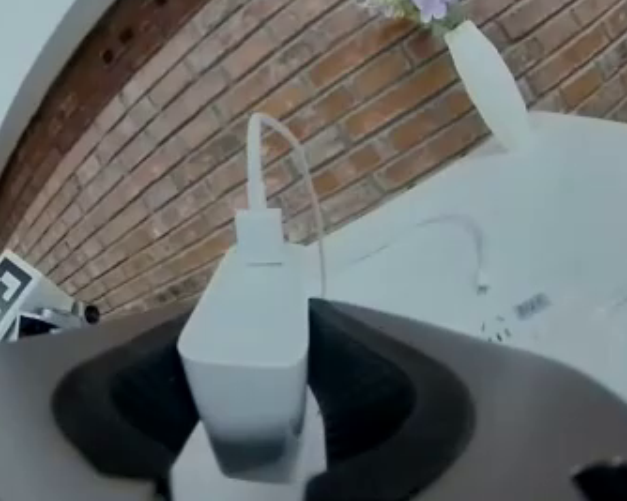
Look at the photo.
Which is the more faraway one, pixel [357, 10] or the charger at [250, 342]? pixel [357, 10]
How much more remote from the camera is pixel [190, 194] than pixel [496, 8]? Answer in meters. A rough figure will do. 0.24
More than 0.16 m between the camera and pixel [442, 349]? No
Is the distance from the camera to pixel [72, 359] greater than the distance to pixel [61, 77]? No
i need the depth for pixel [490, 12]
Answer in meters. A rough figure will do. 0.38
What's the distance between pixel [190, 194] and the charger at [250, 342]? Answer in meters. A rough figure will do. 0.61
